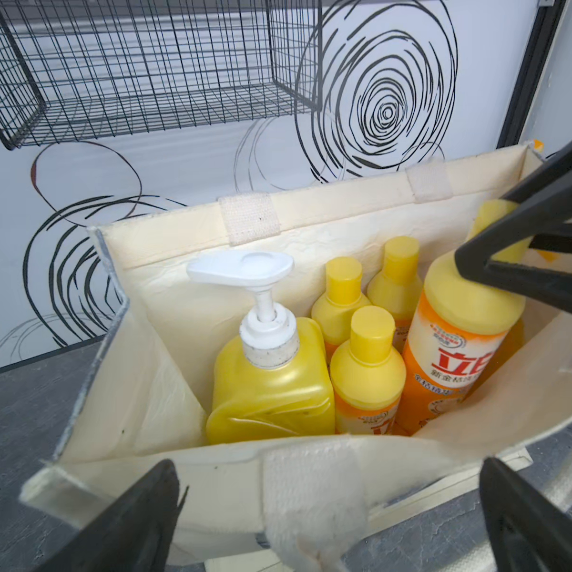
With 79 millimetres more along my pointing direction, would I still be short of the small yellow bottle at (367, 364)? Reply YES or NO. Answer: YES
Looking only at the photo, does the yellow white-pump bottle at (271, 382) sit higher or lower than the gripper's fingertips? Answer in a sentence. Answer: In the photo, the yellow white-pump bottle at (271, 382) appears higher than the gripper's fingertips.
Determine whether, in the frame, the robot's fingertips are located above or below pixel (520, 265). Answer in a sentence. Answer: In the frame, the robot's fingertips are below pixel (520, 265).
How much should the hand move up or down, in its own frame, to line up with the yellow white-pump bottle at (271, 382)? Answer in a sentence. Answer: The gripper's vertical error to the yellow white-pump bottle at (271, 382), expressed in its own frame, is 46 millimetres down.
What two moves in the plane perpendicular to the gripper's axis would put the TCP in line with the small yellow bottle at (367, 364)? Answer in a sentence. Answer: Aligning the claw with the small yellow bottle at (367, 364) in the gripper frame takes 25 millimetres right and 45 millimetres down.
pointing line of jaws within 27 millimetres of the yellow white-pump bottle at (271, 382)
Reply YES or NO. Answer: NO
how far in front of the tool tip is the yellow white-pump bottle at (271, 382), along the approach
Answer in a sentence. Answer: Ignoring sideways offset, the yellow white-pump bottle at (271, 382) is ahead of the fingertips along the tool axis by 86 millimetres.
